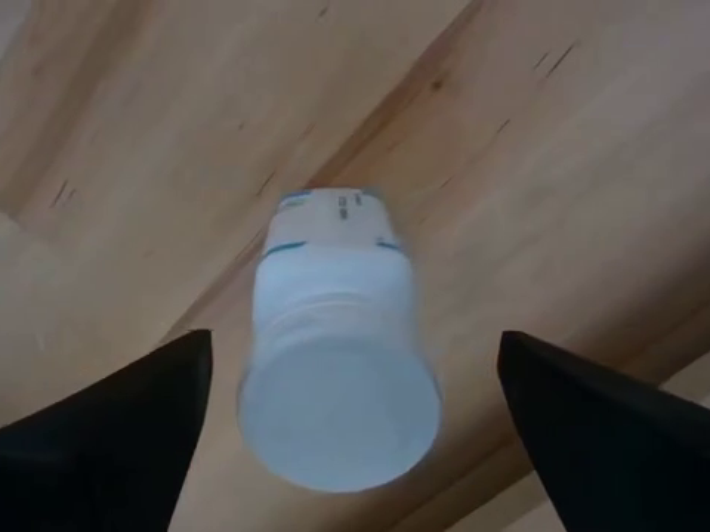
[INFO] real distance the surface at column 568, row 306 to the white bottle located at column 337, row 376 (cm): 13
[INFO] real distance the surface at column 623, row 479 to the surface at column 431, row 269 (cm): 10
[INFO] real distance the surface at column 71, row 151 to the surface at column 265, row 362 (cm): 11
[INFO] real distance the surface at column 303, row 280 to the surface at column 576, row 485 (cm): 6
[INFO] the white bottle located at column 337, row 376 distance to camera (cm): 9
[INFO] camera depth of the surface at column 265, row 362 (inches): 3
